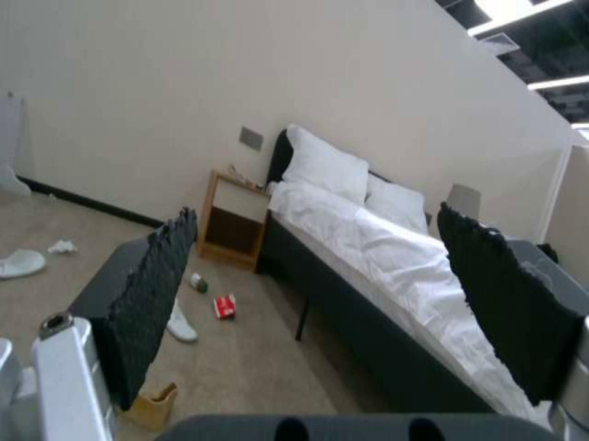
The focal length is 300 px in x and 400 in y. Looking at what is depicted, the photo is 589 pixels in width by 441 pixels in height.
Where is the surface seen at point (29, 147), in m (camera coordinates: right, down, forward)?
(-1.617, -0.340, 1.814)

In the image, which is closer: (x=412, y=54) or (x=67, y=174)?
(x=67, y=174)

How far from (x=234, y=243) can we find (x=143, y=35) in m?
1.181

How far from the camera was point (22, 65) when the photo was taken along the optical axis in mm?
1737

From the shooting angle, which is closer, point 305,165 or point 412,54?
point 305,165

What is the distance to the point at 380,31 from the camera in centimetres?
251.5

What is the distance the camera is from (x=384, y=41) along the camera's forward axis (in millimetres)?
2546

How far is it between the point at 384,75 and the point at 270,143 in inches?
44.21

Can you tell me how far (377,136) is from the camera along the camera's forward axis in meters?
2.700

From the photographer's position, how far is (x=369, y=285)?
1068mm

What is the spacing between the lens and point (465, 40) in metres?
2.848

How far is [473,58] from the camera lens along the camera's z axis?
2926mm

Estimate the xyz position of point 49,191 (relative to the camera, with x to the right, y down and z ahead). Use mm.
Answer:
(-1556, -146, 1887)

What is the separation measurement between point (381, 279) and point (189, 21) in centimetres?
183.3

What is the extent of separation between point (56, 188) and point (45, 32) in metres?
0.694

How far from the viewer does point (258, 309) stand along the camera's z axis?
1.610m

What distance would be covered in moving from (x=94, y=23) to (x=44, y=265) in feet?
4.145

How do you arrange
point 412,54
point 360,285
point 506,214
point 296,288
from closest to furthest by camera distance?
point 360,285
point 296,288
point 412,54
point 506,214

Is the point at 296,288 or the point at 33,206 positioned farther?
the point at 296,288

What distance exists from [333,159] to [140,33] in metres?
1.452

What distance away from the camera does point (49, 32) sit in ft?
5.755

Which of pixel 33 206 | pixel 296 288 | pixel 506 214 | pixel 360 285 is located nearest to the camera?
pixel 360 285

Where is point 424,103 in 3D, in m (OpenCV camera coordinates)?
(1.229, -0.845, 2.819)
